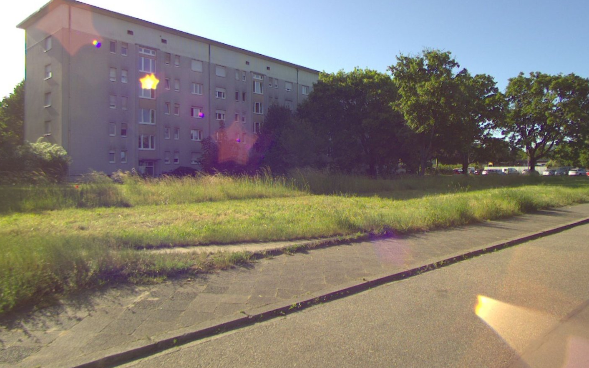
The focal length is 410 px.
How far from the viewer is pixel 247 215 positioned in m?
10.1

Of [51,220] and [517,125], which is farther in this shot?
[517,125]

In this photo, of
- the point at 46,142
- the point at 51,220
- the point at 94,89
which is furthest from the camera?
the point at 94,89

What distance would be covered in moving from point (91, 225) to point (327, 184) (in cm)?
1348

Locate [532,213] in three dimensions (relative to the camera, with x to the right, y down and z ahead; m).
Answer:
(7.46, 0.89, 13.42)

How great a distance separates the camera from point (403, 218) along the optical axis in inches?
386

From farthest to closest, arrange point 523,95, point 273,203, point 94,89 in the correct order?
point 523,95
point 94,89
point 273,203

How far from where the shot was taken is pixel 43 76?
39300mm

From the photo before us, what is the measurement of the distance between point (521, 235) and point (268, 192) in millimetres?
9968

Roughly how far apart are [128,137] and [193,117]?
8.51m

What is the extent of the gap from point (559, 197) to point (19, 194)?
2014 centimetres

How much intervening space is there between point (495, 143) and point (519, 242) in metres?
62.3

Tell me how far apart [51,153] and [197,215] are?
28.5 m

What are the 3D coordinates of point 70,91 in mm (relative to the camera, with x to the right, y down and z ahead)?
(-20722, -8171, 36995)

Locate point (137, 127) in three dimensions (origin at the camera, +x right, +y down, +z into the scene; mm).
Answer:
(-16317, -5656, 42024)

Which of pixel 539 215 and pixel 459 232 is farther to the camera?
pixel 539 215

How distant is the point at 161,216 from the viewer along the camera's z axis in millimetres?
9763

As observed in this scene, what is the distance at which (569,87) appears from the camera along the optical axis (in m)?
52.8

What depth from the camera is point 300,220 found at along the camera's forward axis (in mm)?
9555

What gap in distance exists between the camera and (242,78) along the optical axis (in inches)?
2096

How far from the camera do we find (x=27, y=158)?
32.1m

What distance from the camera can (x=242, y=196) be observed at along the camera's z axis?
52.8ft
